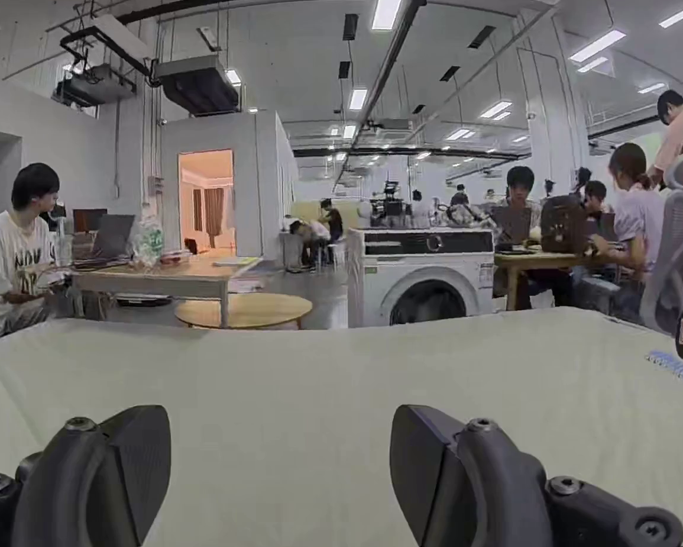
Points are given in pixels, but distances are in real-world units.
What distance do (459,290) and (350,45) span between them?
7521 mm

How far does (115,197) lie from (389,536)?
641.2 centimetres

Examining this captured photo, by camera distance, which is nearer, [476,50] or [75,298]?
[75,298]

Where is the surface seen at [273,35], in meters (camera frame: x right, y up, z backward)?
(-1.264, 5.188, -6.047)

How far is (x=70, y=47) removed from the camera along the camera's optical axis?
3062mm

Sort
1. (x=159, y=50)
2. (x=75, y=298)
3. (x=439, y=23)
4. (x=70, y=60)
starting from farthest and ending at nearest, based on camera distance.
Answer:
1. (x=439, y=23)
2. (x=159, y=50)
3. (x=70, y=60)
4. (x=75, y=298)

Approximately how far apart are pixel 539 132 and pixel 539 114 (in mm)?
368

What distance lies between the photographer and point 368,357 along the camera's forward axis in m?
0.79

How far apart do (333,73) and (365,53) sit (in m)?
0.94

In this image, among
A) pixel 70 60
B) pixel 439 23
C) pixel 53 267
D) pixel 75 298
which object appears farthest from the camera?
pixel 439 23

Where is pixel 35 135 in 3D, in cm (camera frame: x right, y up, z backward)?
(-427.4, 199.6, -313.4)

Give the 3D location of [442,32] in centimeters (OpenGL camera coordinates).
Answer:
(252.0, 528.0, -616.4)

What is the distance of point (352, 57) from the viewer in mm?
7082

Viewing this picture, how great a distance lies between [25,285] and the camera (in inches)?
41.08

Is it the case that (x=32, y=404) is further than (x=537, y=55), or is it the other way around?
(x=537, y=55)

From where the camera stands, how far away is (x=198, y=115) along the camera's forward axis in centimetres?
564.6

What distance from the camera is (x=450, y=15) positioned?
17.914ft

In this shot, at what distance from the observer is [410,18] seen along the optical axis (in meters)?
3.63

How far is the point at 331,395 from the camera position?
0.60 meters

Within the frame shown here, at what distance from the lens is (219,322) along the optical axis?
4.943ft

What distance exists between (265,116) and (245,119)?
39.2 centimetres

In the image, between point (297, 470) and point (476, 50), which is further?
point (476, 50)

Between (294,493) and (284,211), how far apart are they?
6514 mm
